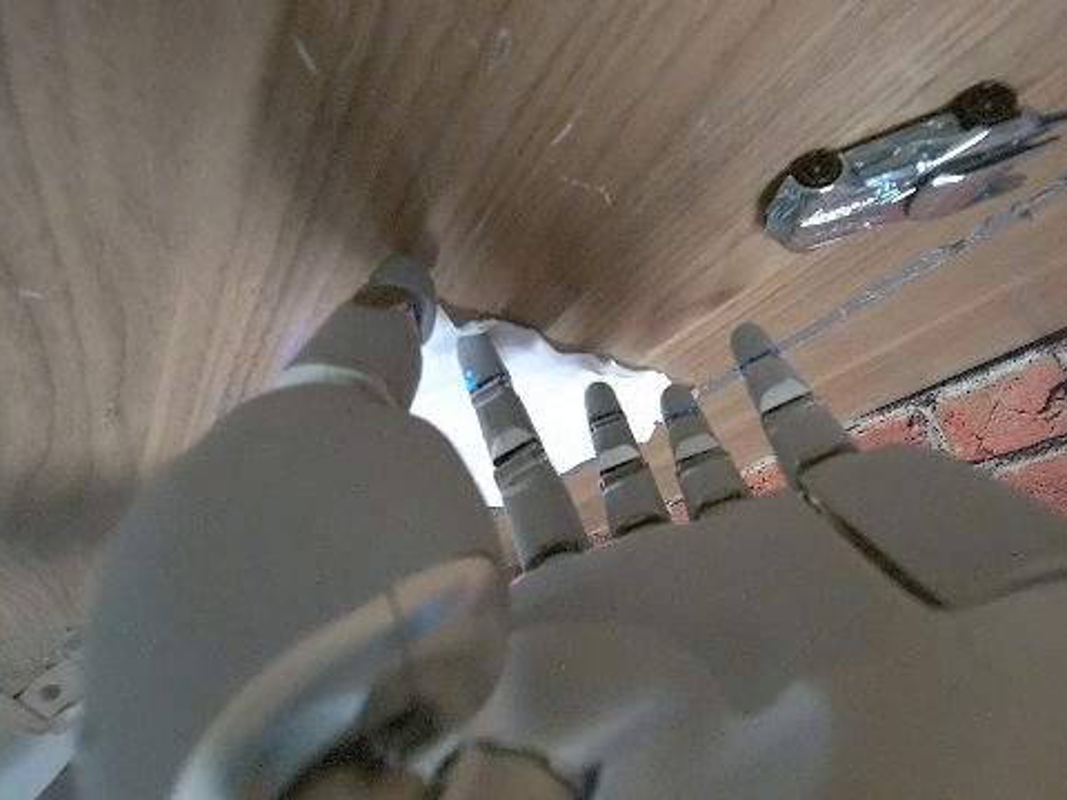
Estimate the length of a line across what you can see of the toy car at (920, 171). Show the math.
Physical size ≈ 2.7 cm
Opposite edges: (902, 126), (937, 213)
Apparent size = √((937 - 902)² + (213 - 126)²) = 94 px
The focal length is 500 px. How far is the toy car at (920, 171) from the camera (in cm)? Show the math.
Depth = focal length · physical size / apparent size = 500 · 2.7 / 94 = 14.4 cm
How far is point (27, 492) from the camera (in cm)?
19.9
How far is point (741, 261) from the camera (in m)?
0.18
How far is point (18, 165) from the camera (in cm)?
9.2
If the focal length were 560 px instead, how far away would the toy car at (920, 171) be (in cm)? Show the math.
Depth = focal length · physical size / apparent size = 560 · 2.7 / 94 = 16.1 cm
